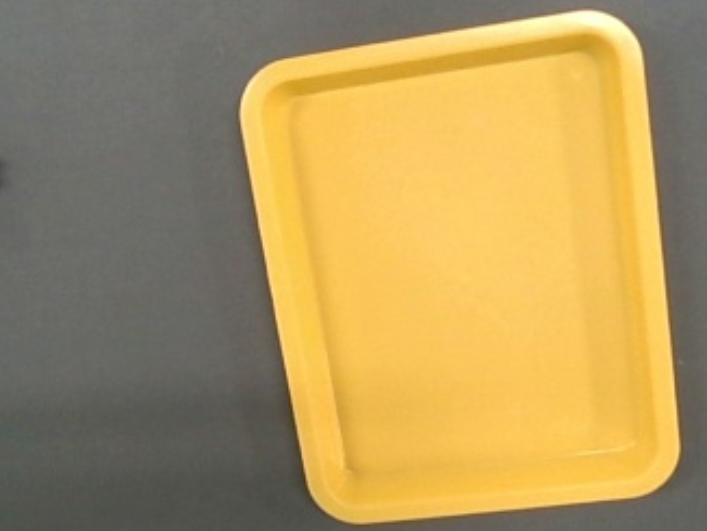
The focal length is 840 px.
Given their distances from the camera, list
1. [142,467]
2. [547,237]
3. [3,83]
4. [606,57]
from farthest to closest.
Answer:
[142,467], [3,83], [547,237], [606,57]

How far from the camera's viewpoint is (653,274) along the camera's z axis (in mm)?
562

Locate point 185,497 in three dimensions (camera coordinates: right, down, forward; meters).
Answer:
(-0.132, 0.183, 0.660)

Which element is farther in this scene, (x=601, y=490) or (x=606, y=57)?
(x=601, y=490)

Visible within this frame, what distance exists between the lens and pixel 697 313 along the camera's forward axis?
57.9 cm

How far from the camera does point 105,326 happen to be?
643 millimetres

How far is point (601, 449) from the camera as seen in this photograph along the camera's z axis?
0.606 meters

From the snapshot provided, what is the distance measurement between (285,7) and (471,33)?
0.437 ft

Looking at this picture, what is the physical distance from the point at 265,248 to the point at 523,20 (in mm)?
228

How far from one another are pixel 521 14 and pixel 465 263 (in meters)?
0.173

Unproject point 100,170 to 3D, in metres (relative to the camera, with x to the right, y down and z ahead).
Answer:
(-0.185, -0.070, 0.621)

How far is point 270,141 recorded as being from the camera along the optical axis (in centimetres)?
57.5

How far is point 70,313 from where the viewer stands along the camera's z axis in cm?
64.5

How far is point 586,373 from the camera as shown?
597 millimetres

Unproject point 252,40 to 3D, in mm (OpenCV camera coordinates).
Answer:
(-70, -157, 589)

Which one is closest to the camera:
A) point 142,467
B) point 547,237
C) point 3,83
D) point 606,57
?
point 606,57

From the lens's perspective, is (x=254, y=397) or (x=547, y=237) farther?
(x=254, y=397)

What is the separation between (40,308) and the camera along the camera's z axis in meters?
0.648

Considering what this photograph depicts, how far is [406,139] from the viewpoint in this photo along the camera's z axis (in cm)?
58.4

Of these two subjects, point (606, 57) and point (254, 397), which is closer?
point (606, 57)

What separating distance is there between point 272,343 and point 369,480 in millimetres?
126

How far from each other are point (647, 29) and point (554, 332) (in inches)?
8.47

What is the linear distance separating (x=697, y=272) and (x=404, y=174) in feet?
0.703
